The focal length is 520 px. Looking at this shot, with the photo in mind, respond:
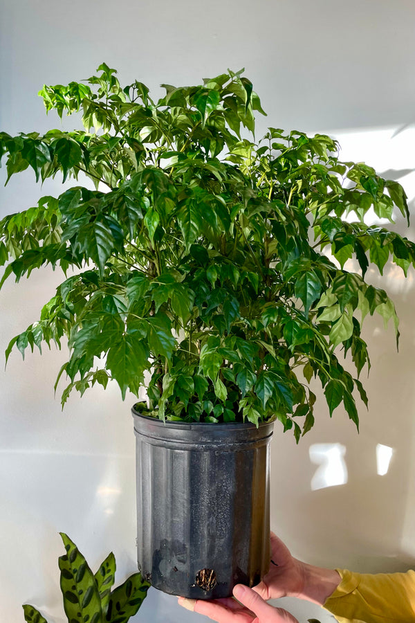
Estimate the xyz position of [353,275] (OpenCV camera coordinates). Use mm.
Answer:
(240, -59, 851)

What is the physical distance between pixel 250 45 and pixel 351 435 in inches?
43.7

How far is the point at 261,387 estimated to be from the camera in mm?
815

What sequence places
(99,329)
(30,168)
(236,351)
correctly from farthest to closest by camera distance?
(30,168) → (236,351) → (99,329)

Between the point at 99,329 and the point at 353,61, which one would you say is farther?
the point at 353,61

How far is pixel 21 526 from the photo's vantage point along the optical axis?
1415 mm

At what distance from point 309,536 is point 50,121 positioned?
1346 mm

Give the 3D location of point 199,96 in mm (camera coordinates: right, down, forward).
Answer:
(-11, -309, 743)

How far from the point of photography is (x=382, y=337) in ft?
4.67

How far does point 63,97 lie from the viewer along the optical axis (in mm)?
892

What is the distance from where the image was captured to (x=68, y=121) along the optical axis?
1.40m

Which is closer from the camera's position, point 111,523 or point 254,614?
point 254,614

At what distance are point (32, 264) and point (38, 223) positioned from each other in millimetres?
174

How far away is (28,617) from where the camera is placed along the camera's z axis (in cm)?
131

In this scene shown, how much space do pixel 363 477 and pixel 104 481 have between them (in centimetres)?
72

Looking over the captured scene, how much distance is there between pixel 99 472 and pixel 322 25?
137 centimetres

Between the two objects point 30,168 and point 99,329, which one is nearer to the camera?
point 99,329

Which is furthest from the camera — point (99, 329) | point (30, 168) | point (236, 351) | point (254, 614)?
point (30, 168)

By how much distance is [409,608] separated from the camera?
1223 millimetres

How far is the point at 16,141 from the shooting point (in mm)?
704

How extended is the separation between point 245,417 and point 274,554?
0.51m

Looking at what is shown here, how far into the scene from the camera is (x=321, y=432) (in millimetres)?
1438

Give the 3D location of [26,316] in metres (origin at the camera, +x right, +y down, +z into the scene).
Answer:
(-0.49, 0.01, 1.40)
